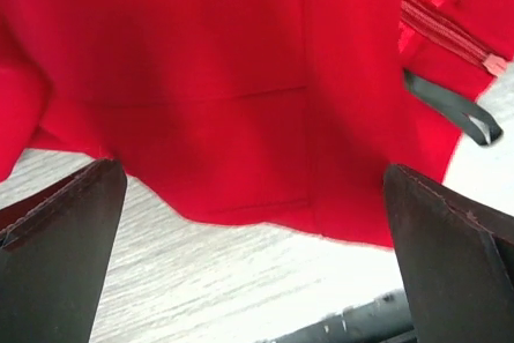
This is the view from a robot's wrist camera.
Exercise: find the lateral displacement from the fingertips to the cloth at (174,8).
Estimate: 1.0 inches to the left.
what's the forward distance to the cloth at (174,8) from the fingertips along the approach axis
Roughly 1.8 inches.
